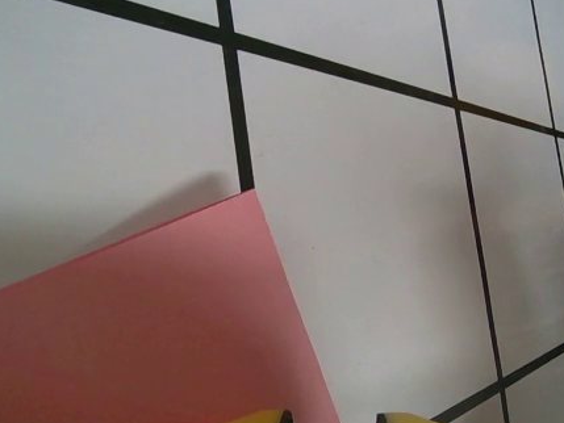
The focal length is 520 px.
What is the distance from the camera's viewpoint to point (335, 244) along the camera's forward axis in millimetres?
127

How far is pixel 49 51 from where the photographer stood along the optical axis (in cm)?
9.0

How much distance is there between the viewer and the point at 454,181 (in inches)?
6.79

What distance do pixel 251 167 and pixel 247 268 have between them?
22mm

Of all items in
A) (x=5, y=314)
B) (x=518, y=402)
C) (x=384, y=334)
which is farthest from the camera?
(x=518, y=402)

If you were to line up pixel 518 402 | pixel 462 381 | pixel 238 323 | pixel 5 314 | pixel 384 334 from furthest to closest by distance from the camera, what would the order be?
pixel 518 402, pixel 462 381, pixel 384 334, pixel 238 323, pixel 5 314

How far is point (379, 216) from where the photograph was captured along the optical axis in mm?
141

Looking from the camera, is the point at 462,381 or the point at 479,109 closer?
the point at 462,381

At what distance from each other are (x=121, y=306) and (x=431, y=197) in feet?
0.35

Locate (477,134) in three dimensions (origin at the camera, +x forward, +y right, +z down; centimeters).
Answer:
(19.1, 7.3, -2.9)

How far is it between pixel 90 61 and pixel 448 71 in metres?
0.13

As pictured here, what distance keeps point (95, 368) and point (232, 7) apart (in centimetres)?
8.1

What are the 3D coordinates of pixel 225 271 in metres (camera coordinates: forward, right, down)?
(0.103, -0.011, 0.012)

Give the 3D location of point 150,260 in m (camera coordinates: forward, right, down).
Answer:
(0.094, -0.023, 0.009)

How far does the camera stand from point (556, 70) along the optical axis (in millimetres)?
270

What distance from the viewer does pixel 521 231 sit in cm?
20.4

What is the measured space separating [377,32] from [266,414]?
0.387 feet

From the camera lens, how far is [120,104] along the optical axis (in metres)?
0.10

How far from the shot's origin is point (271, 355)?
108 millimetres

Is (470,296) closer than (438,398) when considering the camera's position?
No

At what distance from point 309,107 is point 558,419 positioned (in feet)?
0.55

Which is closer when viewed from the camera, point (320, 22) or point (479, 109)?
point (320, 22)

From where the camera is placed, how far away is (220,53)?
11.4cm
